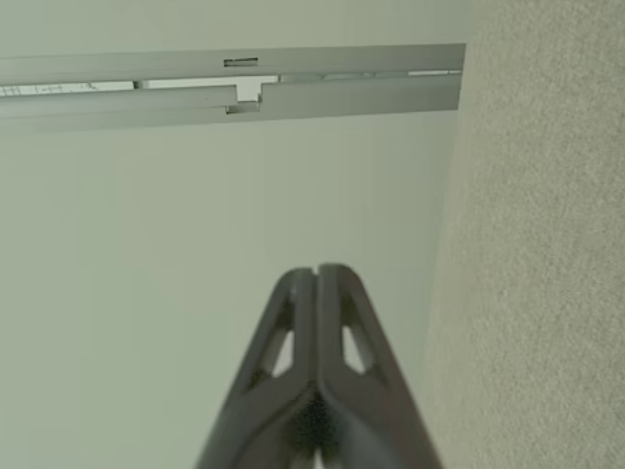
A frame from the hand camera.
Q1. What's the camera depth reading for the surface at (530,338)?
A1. 30.5cm

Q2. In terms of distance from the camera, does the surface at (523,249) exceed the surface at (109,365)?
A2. No

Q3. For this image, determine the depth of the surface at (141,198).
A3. 71.3cm

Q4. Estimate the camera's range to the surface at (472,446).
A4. 38.8cm

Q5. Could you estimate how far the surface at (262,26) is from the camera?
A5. 64.7cm

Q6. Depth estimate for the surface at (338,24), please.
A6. 65.8cm

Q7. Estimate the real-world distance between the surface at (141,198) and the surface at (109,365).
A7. 23.3cm

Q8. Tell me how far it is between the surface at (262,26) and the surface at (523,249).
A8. 42.0cm

